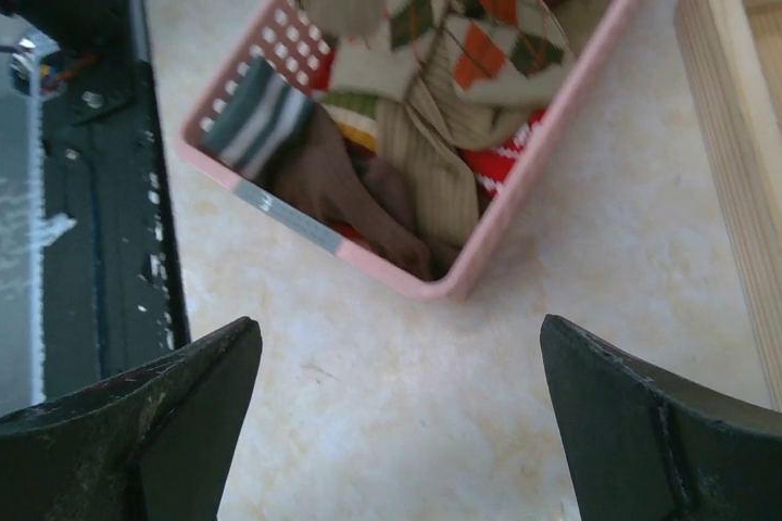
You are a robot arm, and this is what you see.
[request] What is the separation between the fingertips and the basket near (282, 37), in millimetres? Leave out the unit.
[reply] 264
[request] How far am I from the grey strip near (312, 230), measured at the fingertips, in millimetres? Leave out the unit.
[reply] 124
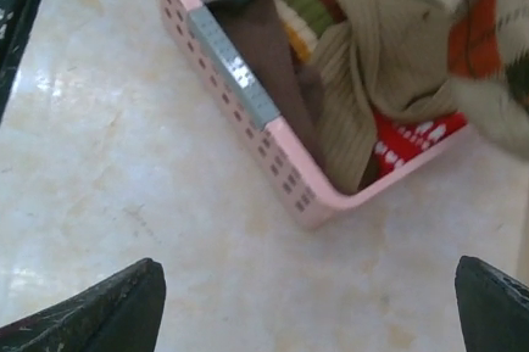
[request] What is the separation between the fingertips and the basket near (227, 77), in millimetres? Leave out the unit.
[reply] 181
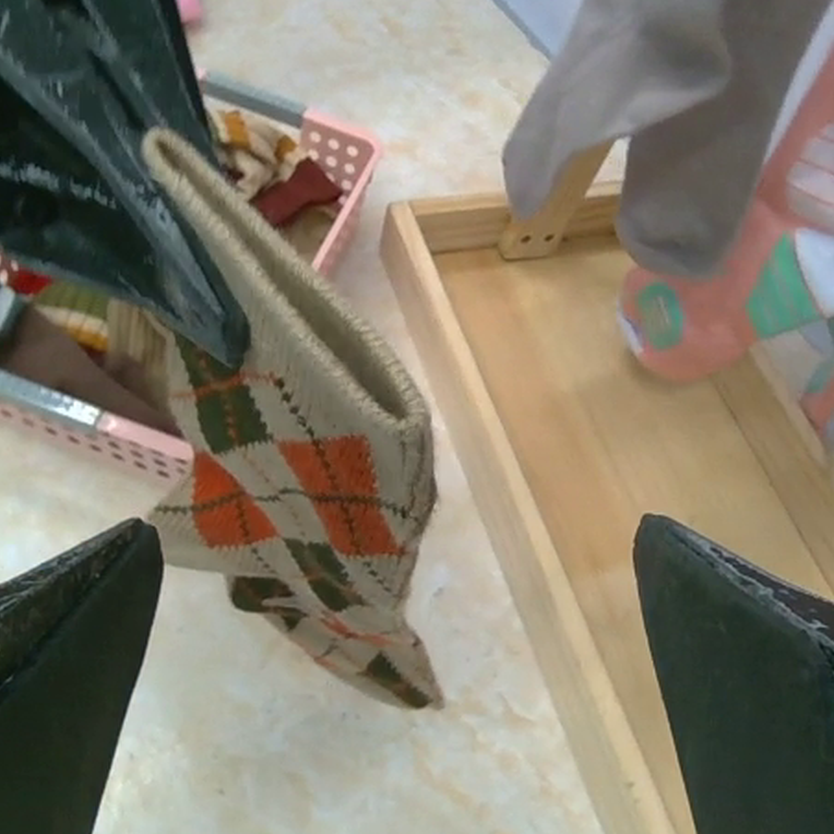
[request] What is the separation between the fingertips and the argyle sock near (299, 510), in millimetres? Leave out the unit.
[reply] 33
